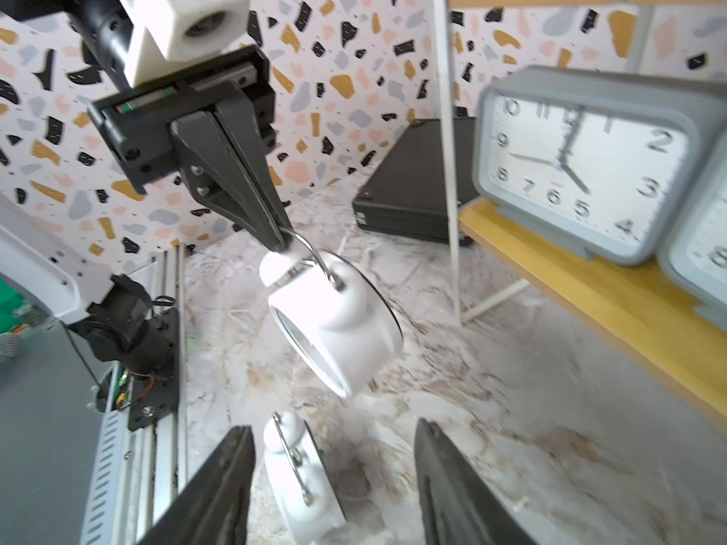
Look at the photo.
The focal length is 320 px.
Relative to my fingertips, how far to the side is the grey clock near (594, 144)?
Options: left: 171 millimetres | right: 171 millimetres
right: 171 millimetres
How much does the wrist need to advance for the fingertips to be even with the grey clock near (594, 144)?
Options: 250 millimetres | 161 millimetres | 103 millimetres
161 millimetres
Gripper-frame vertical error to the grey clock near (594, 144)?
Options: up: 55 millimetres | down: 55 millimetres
up: 55 millimetres
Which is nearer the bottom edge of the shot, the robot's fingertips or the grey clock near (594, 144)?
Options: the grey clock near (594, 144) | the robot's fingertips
the robot's fingertips
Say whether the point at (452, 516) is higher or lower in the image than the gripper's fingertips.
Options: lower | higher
lower
